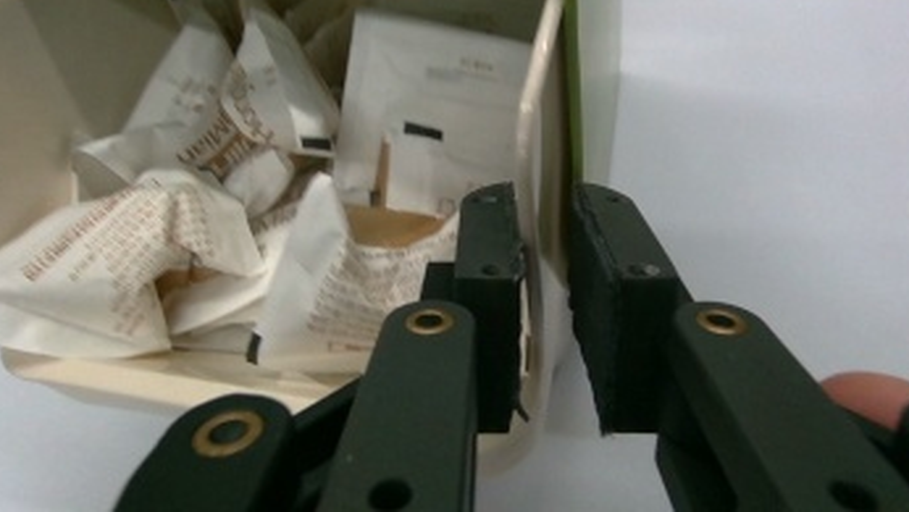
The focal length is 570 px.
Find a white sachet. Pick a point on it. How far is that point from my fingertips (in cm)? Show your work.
Where the fingertips would meet: at (540, 229), depth ~ 11.2 cm
White sachet: at (56, 300), depth ~ 10.3 cm
Ahead = object depth - fingertip depth = 10.3 - 11.2 = -0.9 cm
Right of the fingertips ~ -8.8 cm
Down from the fingertips ~ 1.2 cm
Straight-line distance = sqrt(ahead**2 + right**2 + down**2) = sqrt((-0.9)**2 + (-8.8)**2 + 1.2**2) = 8.9 cm
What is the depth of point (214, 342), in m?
0.130
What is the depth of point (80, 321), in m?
0.107
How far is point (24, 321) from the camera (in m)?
0.102
